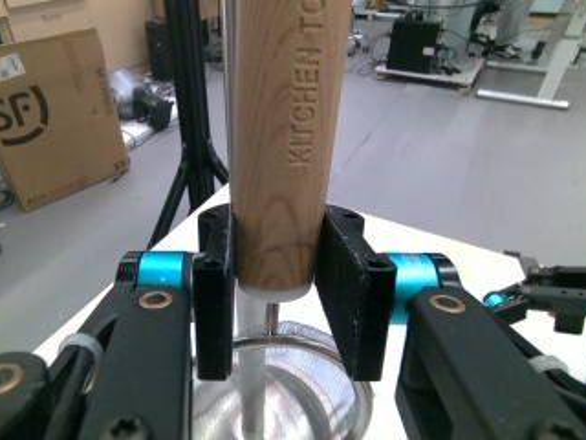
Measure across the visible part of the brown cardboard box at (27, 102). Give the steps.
Physical size ≈ 65.7 cm
Edges: (13, 44), (51, 201)
Size in pixels = √((51 − 13)² + (201 − 44)²) = 162 px
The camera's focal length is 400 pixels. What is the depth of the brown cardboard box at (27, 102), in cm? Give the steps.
Distance from the camera = focal length × physical size / size in pixels = 400 × 65.7 / 162 = 162.2 cm
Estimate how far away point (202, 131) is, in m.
1.385
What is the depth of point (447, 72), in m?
3.005
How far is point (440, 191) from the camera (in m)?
1.842
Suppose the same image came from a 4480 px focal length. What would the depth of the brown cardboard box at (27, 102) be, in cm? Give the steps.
Distance from the camera = focal length × physical size / size in pixels = 4480 × 65.7 / 162 = 1816.9 cm
